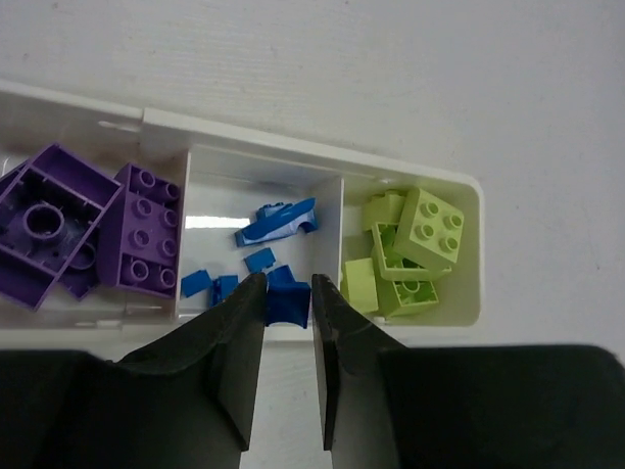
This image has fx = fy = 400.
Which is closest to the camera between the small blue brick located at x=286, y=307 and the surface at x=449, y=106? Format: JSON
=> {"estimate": "small blue brick located at x=286, y=307"}
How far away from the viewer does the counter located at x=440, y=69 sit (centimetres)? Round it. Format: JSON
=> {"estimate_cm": 33}
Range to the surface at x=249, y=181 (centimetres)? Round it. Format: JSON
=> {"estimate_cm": 24}
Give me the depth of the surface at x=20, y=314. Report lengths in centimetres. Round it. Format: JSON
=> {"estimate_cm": 19}
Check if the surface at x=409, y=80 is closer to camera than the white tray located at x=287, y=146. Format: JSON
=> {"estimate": false}
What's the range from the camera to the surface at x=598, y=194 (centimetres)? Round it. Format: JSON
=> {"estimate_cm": 41}
